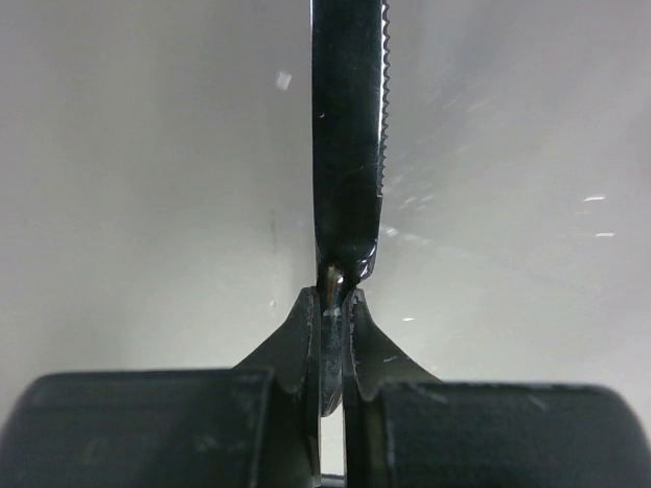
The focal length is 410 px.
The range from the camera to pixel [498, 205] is 6.2in.
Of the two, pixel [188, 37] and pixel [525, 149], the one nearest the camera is pixel [188, 37].
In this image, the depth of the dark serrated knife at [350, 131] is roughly 4.1in.
